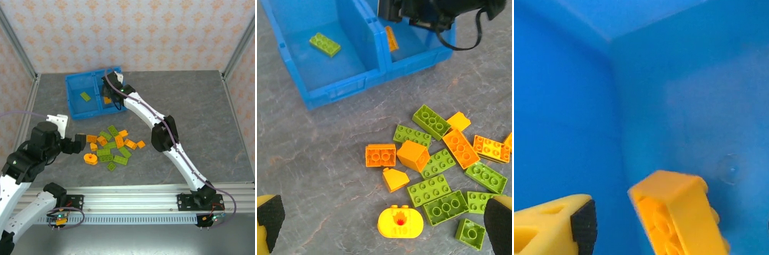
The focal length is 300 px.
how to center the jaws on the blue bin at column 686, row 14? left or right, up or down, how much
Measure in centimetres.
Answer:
Right: 0.3 centimeters and up: 3.3 centimeters.
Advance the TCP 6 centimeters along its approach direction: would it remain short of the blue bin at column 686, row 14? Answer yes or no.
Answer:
Yes.
